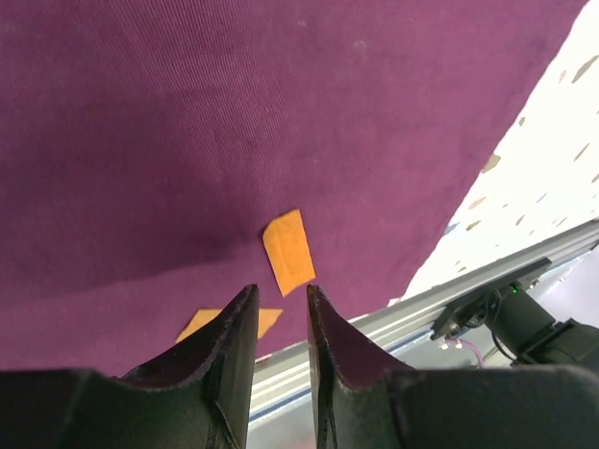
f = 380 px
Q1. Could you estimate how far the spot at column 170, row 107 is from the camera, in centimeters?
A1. Close to 10.4 cm.

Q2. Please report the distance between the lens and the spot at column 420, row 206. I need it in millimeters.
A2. Maybe 214 mm.

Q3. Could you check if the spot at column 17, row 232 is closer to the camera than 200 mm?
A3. yes

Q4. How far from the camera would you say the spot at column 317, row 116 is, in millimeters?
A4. Somewhere near 132 mm.

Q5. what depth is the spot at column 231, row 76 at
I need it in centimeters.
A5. Close to 10.6 cm.

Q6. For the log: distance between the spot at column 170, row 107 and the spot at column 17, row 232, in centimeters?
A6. Roughly 5.6 cm.

